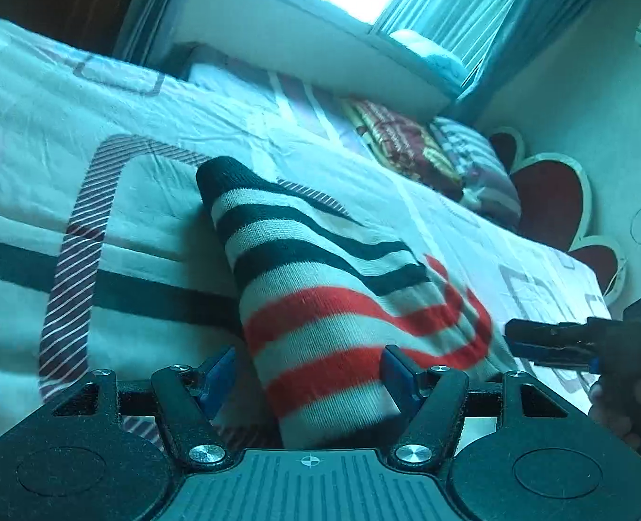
pixel 74,229 depth from viewpoint = 0.17 m
shallower of the striped knit garment at 325,310 and pixel 444,130 = the striped knit garment at 325,310
the bed sheet at 28,187 z distance from camera = 0.16 m
pixel 383,383 z-depth = 0.14 m
